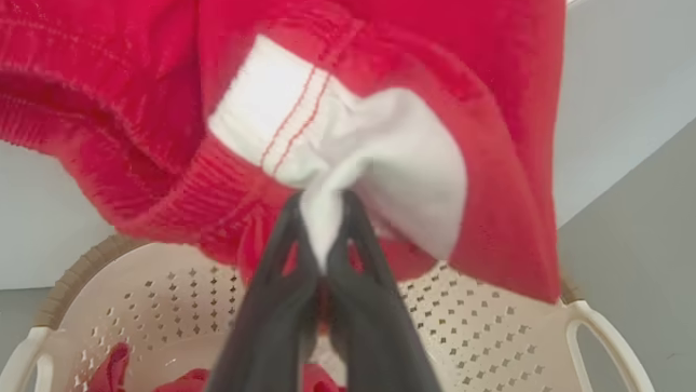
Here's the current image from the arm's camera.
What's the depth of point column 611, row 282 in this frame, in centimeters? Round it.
53 centimeters
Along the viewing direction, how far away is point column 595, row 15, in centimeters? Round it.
23 centimeters
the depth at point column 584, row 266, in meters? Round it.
0.53 meters
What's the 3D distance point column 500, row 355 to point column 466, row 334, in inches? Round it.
1 inch
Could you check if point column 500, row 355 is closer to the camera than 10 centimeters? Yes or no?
no
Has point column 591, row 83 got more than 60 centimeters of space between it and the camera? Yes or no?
no
